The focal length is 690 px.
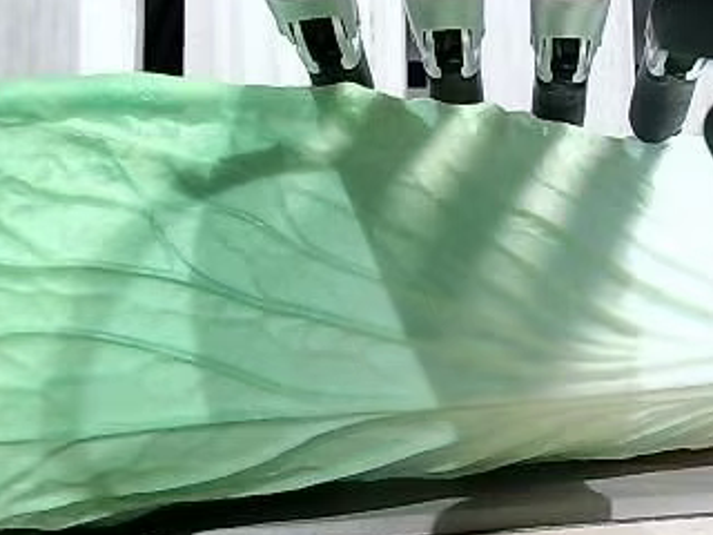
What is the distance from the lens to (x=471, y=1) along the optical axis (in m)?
0.118

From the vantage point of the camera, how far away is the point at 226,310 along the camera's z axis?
0.354ft

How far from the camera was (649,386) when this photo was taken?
0.112 m

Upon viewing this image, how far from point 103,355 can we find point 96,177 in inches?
1.05

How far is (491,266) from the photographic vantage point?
114 millimetres

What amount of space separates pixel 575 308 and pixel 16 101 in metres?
0.092

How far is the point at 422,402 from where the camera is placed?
0.104 metres

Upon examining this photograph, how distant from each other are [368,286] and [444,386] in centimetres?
1.9

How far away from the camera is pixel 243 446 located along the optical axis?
0.333 ft

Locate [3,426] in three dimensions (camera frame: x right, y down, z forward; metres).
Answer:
(-0.045, 0.021, 0.104)

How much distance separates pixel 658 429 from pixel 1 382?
0.329 ft

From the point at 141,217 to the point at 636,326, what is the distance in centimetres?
8.1

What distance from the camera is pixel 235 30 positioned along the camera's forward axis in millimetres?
217

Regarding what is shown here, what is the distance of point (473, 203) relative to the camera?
115 millimetres

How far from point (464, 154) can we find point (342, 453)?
52mm

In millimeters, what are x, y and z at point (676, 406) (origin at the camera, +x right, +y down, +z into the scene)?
(56, 25, 113)

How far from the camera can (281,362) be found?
10.5cm

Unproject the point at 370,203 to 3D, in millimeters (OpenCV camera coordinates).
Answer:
(3, -10, 113)
